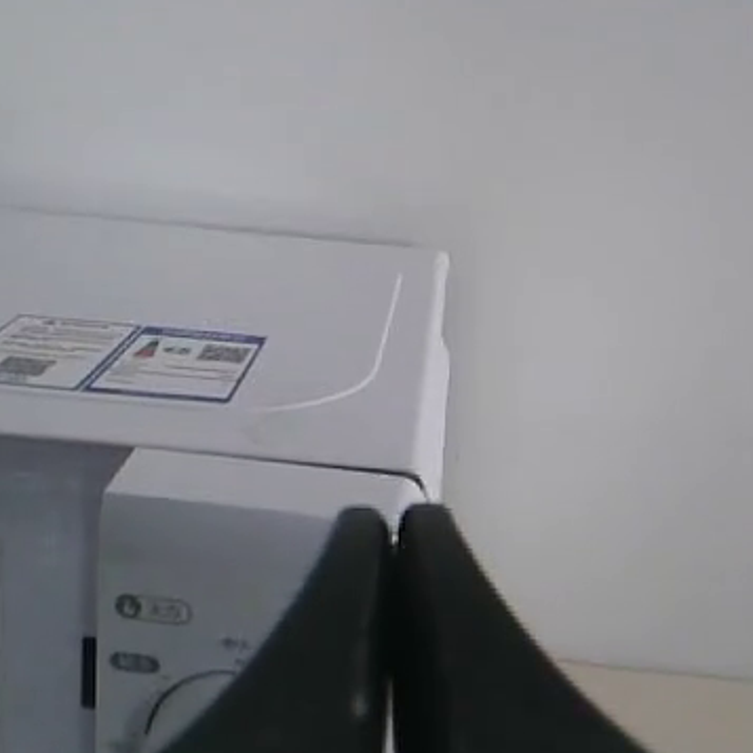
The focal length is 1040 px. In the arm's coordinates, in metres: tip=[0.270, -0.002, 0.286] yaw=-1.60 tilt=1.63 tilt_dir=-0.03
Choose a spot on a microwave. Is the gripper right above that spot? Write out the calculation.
Microwave: pixel (51, 456)
Where the gripper would land: below the image
Gap right in the image: about -0.089 m
Gap up in the image: about 0.153 m
Image right, in the arm's axes = (cos(yaw), sin(yaw)) = (cos(-1.60), sin(-1.60)) = (-0.029, -1.000)
Image up, in the arm's axes = (-sin(yaw), cos(yaw)) = (1.000, -0.029)
Move = gap right * image right + gap up * image up = -0.089 * (-0.029, -1.000) + 0.153 * (1.000, -0.029) = (0.156, 0.085) m
New position = tip + move = (0.270, -0.002) + (0.156, 0.085) = (0.426, 0.083) m
Length of the move = sqrt(0.156^2 + 0.085^2) = 0.178 m
Lined up (within 0.02 m)? 0.178 >= 0.02, so no
